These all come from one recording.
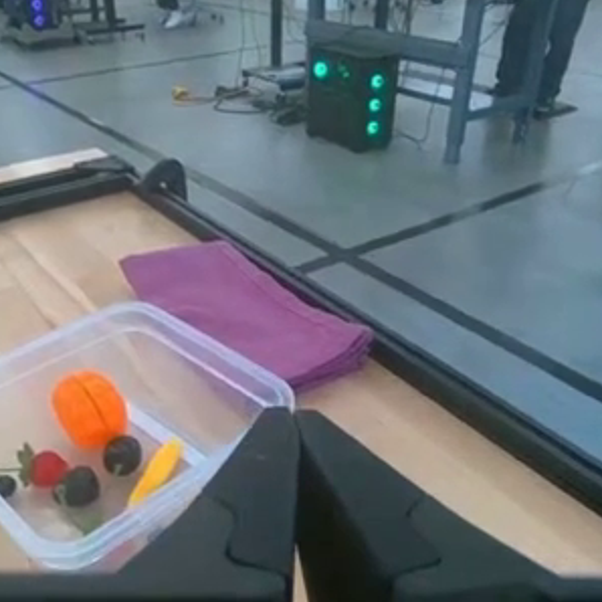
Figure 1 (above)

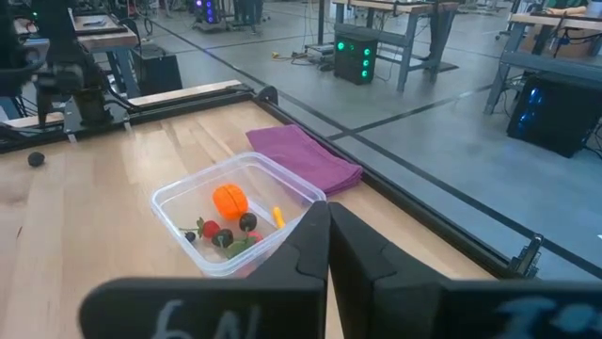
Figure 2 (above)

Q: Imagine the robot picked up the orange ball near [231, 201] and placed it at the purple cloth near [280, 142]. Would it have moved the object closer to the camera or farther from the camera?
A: Farther.
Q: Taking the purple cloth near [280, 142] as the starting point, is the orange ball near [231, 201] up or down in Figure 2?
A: Down.
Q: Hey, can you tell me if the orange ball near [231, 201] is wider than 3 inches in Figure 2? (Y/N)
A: N.
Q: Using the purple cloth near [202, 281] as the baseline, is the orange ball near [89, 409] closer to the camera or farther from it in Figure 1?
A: Closer.
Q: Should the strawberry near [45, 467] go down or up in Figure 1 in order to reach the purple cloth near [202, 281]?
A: Up.
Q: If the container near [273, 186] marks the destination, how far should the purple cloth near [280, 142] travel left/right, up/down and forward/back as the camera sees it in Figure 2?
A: Left: 0.1 inches, down: 3.0 inches, back: 5.9 inches.
